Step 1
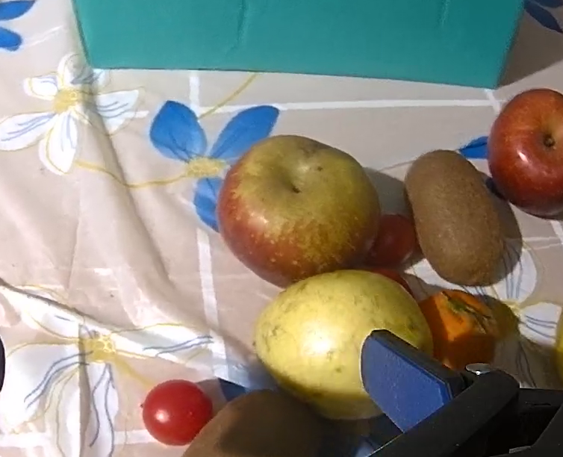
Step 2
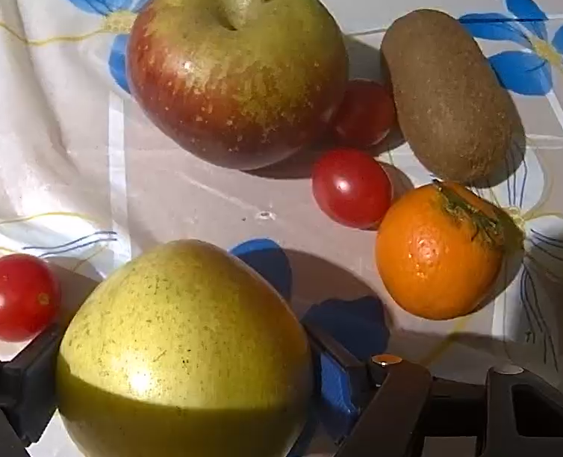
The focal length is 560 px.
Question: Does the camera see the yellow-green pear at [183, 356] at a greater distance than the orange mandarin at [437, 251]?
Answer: No.

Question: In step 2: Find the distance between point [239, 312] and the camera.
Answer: Approximately 113 millimetres.

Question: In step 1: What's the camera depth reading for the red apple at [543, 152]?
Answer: Approximately 263 millimetres.

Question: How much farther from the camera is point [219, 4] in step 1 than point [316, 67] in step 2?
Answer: 155 millimetres.

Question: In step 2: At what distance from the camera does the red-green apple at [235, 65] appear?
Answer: Approximately 146 millimetres.

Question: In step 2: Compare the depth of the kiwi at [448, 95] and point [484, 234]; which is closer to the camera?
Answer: Point [484, 234].

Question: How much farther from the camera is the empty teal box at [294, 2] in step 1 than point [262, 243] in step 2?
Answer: 126 millimetres.

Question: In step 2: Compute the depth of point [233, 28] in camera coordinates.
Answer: Approximately 160 millimetres.

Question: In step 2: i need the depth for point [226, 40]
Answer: Approximately 148 millimetres.

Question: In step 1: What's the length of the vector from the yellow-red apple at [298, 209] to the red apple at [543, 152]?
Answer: Approximately 140 millimetres.

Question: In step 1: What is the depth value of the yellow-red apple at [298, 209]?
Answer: Approximately 218 millimetres.

